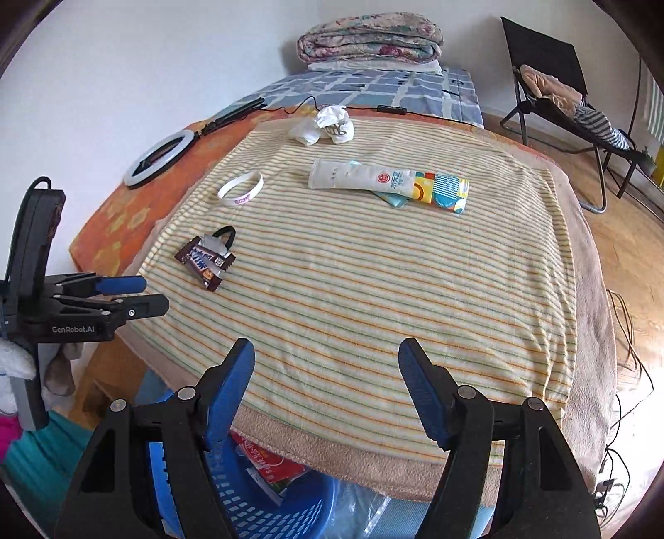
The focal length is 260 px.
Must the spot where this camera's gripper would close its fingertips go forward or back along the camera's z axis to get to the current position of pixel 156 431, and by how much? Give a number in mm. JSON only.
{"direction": "back", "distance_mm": 71}

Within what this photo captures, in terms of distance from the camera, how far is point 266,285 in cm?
24.6

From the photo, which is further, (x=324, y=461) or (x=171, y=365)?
(x=171, y=365)

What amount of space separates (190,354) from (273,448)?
0.390 ft

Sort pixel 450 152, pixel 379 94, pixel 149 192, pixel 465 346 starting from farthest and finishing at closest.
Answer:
pixel 379 94, pixel 149 192, pixel 450 152, pixel 465 346

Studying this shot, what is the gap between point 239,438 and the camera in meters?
0.342

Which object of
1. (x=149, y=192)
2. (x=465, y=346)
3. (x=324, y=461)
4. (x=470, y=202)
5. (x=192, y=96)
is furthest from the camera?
(x=192, y=96)

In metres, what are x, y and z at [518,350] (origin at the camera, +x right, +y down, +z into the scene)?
(0.167, 0.065, 0.169)

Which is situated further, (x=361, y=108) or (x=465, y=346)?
(x=361, y=108)

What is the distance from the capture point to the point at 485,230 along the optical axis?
24.5cm

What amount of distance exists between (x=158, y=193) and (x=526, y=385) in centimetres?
66.5

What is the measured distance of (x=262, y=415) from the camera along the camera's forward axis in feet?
0.594

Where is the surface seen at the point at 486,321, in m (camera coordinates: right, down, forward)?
(0.140, 0.041, 0.190)

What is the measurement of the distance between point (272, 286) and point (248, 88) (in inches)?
45.83

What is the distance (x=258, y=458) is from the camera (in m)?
0.339

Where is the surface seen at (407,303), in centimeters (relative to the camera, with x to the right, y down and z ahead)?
(7.0, 2.4, 21.2)

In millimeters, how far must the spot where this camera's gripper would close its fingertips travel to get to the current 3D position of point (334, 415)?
81

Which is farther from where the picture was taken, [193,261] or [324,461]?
[193,261]

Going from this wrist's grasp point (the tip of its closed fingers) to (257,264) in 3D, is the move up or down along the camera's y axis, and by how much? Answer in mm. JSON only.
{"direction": "up", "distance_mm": 48}

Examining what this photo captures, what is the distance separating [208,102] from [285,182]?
0.837 meters

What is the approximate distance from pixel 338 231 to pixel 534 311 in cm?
22.4

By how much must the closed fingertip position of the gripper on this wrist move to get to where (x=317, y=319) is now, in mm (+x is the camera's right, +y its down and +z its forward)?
(-9, 2, 90)

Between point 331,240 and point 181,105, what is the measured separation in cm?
90.7

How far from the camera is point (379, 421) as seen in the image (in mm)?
164

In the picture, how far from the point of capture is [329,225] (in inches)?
10.97

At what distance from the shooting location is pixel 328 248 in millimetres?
259

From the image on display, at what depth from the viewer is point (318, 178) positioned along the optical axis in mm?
308
